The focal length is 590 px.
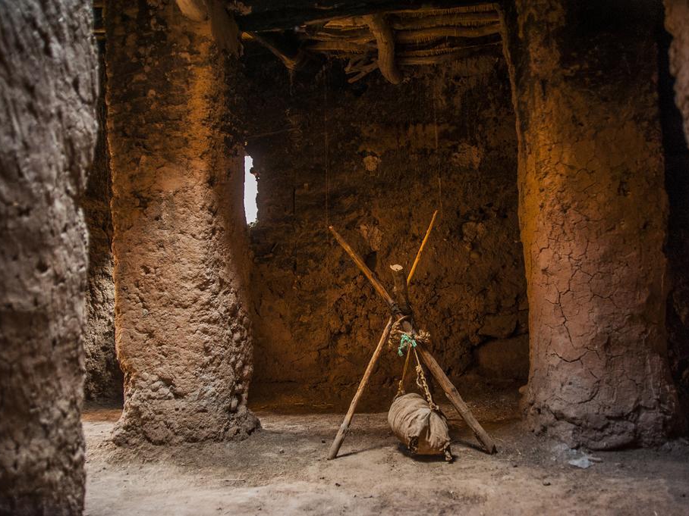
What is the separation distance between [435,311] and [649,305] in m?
2.30

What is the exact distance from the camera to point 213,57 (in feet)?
11.8

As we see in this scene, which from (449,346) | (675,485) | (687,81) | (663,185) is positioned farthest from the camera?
(449,346)

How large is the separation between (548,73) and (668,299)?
186 centimetres

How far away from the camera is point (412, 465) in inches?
122

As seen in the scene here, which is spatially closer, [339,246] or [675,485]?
[675,485]

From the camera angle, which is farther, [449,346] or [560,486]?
[449,346]

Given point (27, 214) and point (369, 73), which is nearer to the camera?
point (27, 214)

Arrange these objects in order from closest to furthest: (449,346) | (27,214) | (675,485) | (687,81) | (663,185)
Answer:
(27,214) < (687,81) < (675,485) < (663,185) < (449,346)

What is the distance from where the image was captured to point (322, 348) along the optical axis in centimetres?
545

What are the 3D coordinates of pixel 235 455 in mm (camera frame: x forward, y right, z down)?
(3334, -609, 1109)

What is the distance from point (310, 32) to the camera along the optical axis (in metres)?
4.72

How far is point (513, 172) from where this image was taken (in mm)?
5180

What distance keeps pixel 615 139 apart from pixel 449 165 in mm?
2223

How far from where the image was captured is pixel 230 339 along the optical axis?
3.58 m

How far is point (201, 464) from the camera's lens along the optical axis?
3.21m

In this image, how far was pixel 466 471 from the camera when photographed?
9.67 feet

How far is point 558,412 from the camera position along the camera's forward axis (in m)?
3.24

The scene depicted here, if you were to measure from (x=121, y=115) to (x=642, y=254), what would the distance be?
309 centimetres

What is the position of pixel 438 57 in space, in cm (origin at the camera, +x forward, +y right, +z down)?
(509, 81, -172)

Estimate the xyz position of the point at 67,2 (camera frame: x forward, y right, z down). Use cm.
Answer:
(137, -63, -58)

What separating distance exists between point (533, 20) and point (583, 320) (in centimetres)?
173

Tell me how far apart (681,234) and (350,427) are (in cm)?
261
